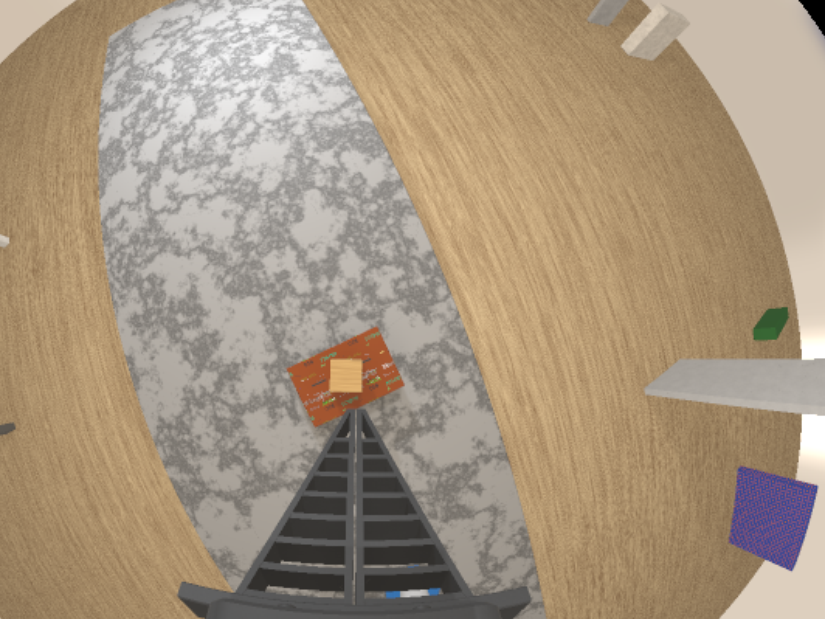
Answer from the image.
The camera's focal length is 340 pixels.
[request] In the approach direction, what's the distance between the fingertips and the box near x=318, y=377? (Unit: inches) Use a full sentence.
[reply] In the gripper's forward direction, the gap from the tips to the box near x=318, y=377 measures 9.1 inches.
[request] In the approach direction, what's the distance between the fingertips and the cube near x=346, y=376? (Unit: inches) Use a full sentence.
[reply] Ignoring sideways offset, the cube near x=346, y=376 is ahead of the fingertips along the approach axis by 7.9 inches.
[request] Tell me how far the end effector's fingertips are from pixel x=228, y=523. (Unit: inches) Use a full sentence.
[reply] The gap from the gripper tips to pixel x=228, y=523 is around 17.2 inches.
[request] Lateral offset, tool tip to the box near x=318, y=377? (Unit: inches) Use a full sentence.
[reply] I need to move sideways to line up with the box near x=318, y=377, and the move is 2.1 inches to the left.
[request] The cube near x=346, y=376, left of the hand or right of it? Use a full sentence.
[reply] The lateral correction needed for the cube near x=346, y=376 is to the left.
